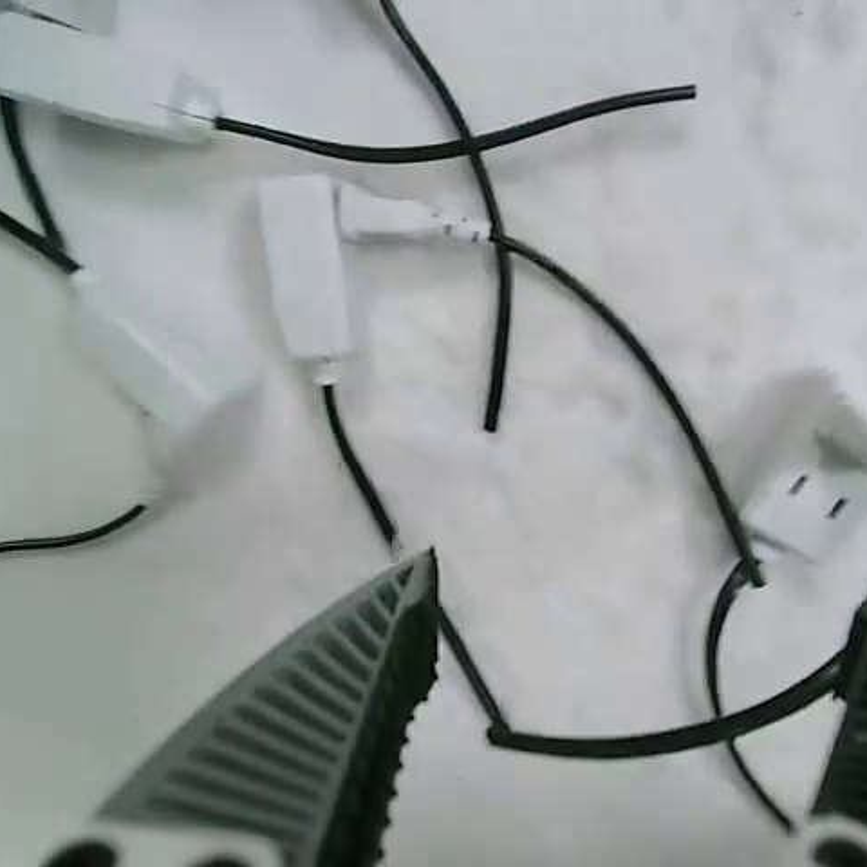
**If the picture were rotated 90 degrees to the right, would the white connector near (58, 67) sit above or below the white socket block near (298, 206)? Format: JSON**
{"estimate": "above"}

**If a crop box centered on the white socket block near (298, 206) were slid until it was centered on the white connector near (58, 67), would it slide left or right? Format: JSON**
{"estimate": "left"}

